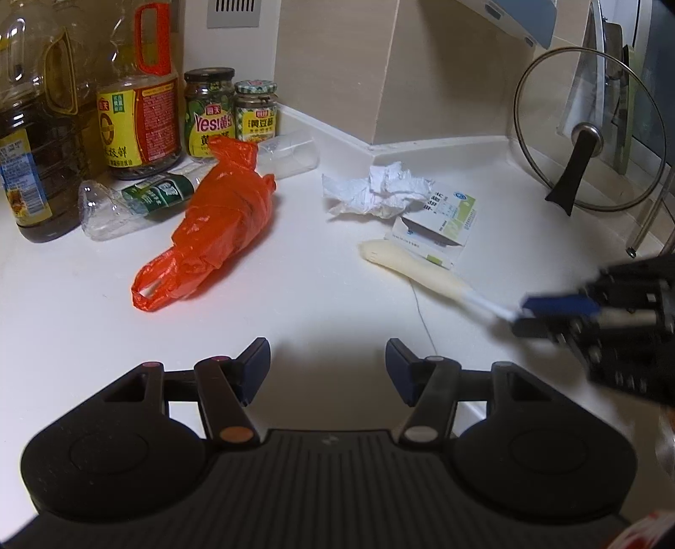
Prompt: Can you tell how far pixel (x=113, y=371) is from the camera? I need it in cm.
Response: 16.2

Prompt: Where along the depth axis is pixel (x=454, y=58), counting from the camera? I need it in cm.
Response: 32.3

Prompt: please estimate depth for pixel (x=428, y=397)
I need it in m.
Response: 0.078

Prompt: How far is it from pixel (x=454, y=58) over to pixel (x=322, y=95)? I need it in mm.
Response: 184

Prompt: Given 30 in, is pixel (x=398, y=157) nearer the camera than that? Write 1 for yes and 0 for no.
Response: 1

